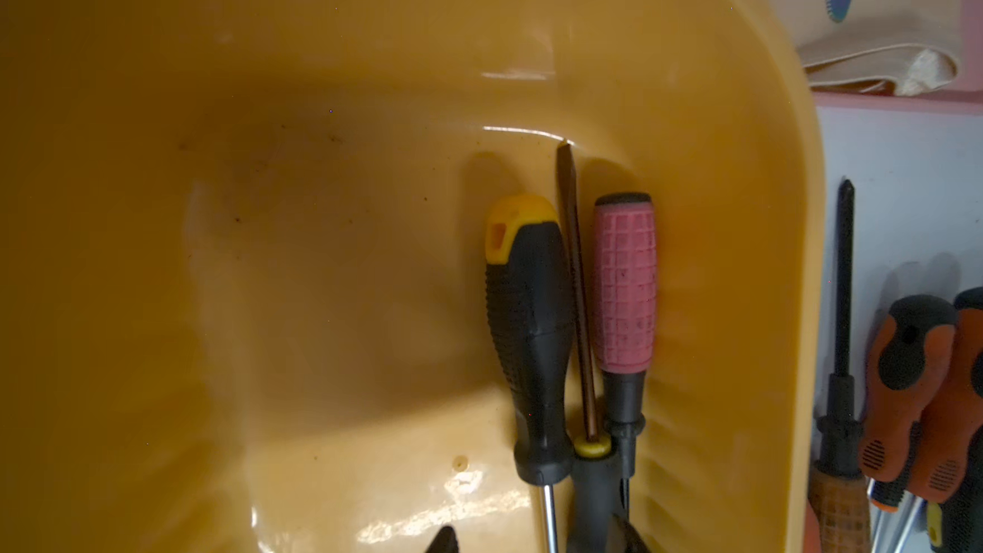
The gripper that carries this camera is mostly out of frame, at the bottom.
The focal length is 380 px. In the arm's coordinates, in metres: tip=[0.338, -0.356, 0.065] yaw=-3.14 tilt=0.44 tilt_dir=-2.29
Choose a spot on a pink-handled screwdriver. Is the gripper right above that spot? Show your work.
Pink-handled screwdriver: at (623, 337)
Spot straight below the gripper: (497, 456)
Offset right in the image ≈ 0.038 m
Offset up in the image ≈ 0.043 m
Image right, in the arm's axes = (cos(yaw), sin(yaw)) = (cos(-3.14), sin(-3.14)) = (-1.000, -0.002)
Image up, in the arm's axes = (-sin(yaw), cos(yaw)) = (0.002, -1.000)
Move = offset right × image right + offset up × image up = 0.038 × (-1.000, -0.002) + 0.043 × (0.002, -1.000) = (-0.038, -0.043) m
Goal = tip + move = (0.338, -0.356) + (-0.038, -0.043) = (0.300, -0.399) m
Length of the move = √((-0.038)² + (-0.043)²) = 0.057 m
Lined up (within 0.02 m)? 0.057 ≥ 0.02, so no
